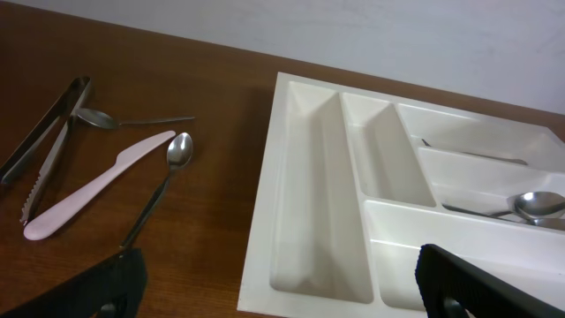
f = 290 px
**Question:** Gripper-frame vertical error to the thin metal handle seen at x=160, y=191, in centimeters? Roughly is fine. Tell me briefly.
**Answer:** Move 8 centimetres down.

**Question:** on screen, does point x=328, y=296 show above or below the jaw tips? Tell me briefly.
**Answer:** Point x=328, y=296 appears below the jaw tips in the photo.

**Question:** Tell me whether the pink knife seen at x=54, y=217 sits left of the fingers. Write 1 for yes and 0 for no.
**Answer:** 1

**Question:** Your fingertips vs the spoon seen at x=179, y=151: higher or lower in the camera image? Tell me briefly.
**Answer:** In the camera image, the fingertips appear lower than the spoon seen at x=179, y=151.

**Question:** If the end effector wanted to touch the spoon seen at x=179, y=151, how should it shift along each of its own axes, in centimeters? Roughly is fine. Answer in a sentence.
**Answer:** You'd move 11 centimetres to the left, 6 centimetres down and 21 centimetres forward.

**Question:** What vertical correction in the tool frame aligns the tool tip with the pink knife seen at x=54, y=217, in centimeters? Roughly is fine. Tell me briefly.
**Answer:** It's 7 centimetres down.

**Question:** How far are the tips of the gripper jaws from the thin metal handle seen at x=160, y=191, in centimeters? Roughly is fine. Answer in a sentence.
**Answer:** The gap from the gripper tips to the thin metal handle seen at x=160, y=191 is around 22 centimetres.

